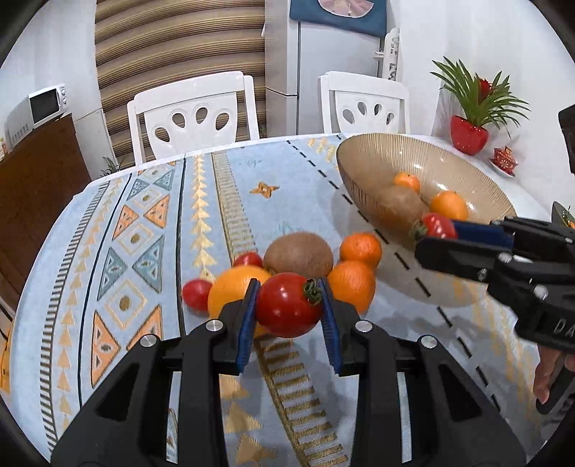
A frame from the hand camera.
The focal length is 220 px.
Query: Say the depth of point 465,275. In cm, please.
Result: 8 centimetres or so.
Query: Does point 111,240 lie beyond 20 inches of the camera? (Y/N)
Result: N
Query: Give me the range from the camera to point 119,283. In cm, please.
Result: About 19 centimetres from the camera.
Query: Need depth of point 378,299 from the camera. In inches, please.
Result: Roughly 7 inches from the viewpoint.
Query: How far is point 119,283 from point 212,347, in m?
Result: approx 0.21 metres
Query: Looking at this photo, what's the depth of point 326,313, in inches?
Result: Around 4 inches.
